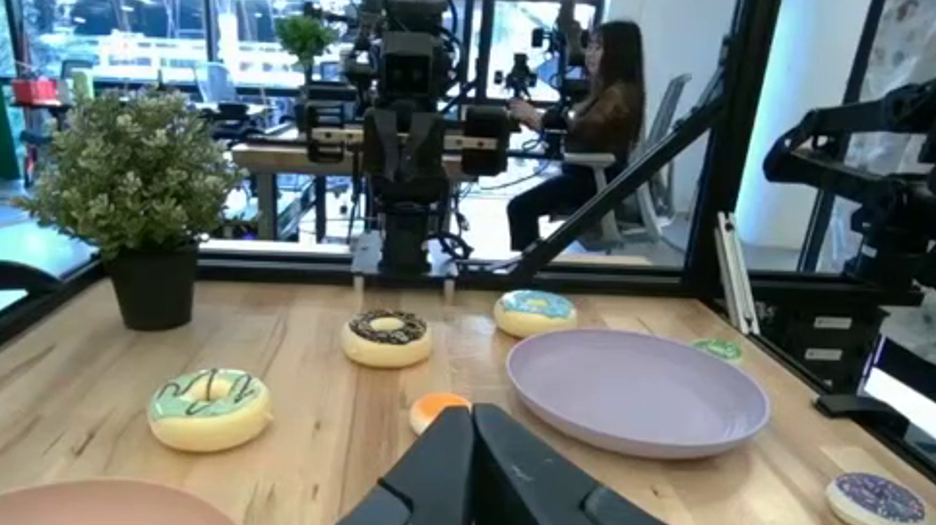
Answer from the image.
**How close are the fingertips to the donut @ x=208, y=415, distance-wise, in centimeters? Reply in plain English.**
That's about 33.3 cm.

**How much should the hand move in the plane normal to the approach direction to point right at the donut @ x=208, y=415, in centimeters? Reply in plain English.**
Go 14.7 cm to the left and 13.6 cm down.

